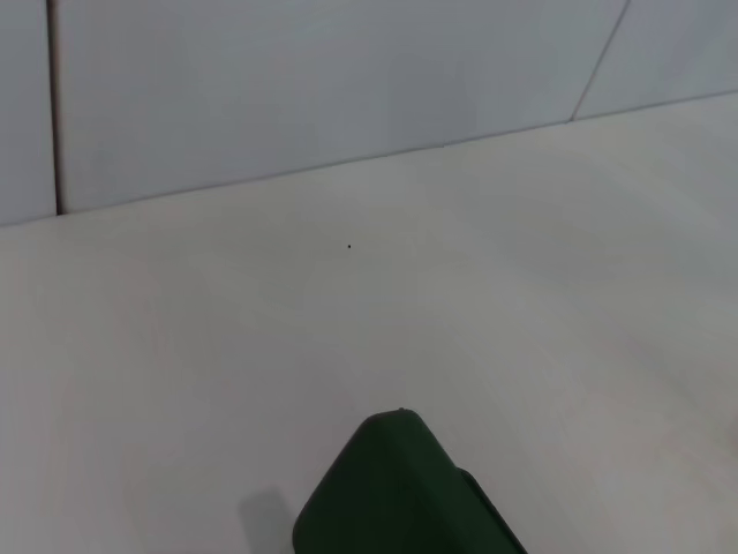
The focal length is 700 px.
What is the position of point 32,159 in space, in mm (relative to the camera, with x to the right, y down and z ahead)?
(-187, -69, 404)

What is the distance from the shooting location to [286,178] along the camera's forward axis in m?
0.512

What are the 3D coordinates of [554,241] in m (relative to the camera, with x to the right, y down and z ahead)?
(0.141, -0.028, 0.517)

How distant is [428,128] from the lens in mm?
547

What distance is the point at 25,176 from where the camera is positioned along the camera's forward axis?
410mm

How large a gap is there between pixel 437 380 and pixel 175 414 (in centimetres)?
14.7

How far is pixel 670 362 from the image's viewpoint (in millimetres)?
456

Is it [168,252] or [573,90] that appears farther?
[573,90]

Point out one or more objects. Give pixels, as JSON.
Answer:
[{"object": "green glasses case", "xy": [398, 498]}]

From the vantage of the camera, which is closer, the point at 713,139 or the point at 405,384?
the point at 405,384

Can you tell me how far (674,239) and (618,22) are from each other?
0.179 meters

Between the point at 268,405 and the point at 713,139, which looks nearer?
the point at 268,405

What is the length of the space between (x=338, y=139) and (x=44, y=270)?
21.4 centimetres

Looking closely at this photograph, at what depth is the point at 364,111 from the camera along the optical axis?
0.498 meters

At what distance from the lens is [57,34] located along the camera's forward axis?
0.358 meters

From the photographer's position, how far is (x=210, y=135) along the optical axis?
1.471 feet

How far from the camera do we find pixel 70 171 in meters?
0.422

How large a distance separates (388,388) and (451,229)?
0.156 meters
